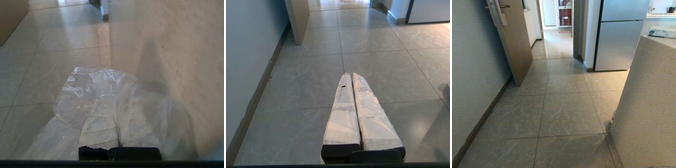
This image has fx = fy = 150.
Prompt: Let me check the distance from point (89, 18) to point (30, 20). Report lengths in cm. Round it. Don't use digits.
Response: Eighty-two centimetres

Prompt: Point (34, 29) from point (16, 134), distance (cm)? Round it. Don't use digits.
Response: One hundred thirty-eight centimetres

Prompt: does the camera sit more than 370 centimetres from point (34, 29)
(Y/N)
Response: N

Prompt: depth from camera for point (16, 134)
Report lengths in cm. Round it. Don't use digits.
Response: Eighty centimetres

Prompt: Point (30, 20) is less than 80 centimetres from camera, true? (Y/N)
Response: N

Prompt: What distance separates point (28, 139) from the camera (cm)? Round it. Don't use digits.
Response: Seventy-eight centimetres

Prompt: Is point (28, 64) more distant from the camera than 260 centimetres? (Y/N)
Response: N

